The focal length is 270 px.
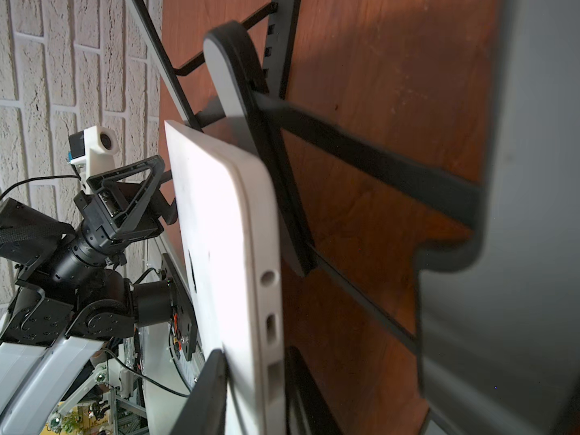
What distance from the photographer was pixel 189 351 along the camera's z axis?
375mm

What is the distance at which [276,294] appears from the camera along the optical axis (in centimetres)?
7.0

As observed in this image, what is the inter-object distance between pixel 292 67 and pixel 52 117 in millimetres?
590

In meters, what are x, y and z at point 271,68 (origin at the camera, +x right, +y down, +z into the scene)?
(-0.015, -0.102, 0.197)

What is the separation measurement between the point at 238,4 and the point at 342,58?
159 mm

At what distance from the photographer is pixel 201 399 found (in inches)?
2.75

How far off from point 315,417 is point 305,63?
6.85 inches

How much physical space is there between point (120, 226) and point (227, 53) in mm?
246

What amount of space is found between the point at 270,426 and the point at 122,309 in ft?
1.241

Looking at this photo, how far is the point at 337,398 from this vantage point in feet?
0.542

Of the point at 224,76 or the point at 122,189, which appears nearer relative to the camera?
the point at 224,76

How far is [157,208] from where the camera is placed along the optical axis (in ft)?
1.109

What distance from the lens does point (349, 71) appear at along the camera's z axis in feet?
0.483

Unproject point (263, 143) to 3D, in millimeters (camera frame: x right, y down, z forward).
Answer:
(-10, -26, 99)

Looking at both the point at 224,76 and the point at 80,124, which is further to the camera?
the point at 80,124

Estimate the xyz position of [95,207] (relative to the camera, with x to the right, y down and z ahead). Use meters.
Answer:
(-0.207, -0.010, 0.267)

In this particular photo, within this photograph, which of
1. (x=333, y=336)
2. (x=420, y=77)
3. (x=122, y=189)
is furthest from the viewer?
(x=122, y=189)

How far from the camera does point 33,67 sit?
0.461 m

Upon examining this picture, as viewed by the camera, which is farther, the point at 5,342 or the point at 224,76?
the point at 5,342

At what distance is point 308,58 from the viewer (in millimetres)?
173

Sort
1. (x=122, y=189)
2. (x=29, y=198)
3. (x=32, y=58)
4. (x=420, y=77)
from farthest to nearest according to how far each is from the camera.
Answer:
1. (x=29, y=198)
2. (x=32, y=58)
3. (x=122, y=189)
4. (x=420, y=77)

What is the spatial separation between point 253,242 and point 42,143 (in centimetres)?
68.7

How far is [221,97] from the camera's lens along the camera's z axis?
0.099 meters
